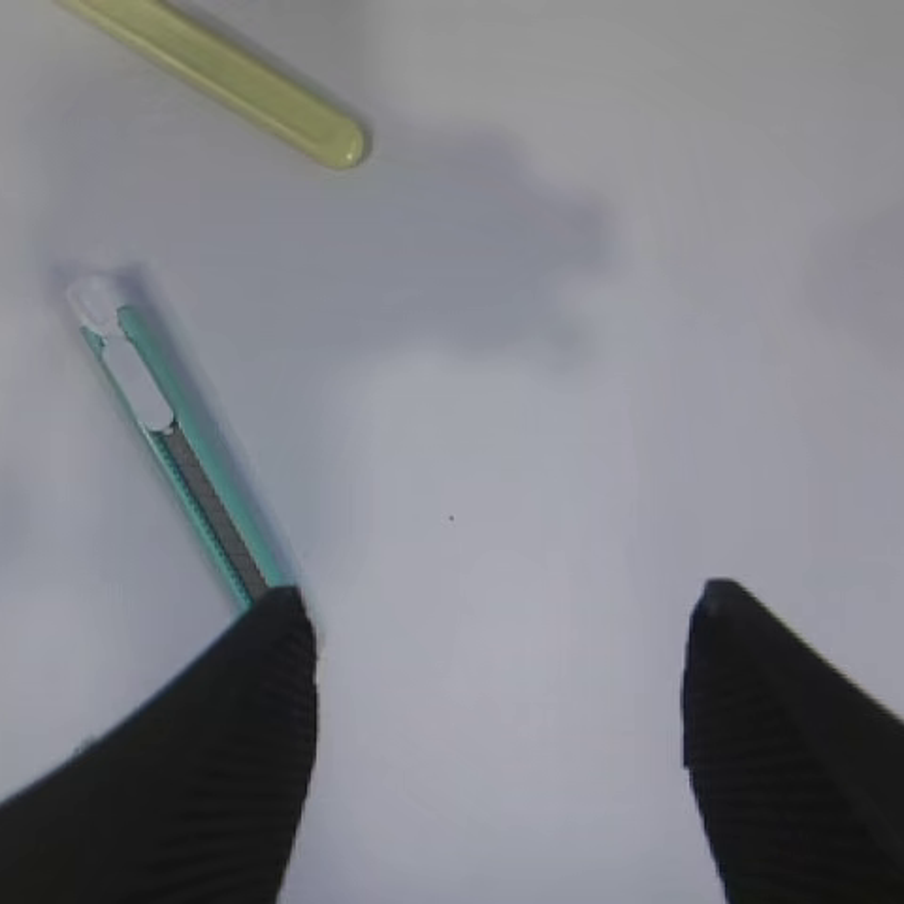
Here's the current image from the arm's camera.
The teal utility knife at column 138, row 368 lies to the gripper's left.
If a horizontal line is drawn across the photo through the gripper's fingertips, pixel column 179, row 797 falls below it.
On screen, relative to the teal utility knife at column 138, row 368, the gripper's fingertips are lower.
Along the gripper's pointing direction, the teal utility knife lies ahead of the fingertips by 0.15 m.
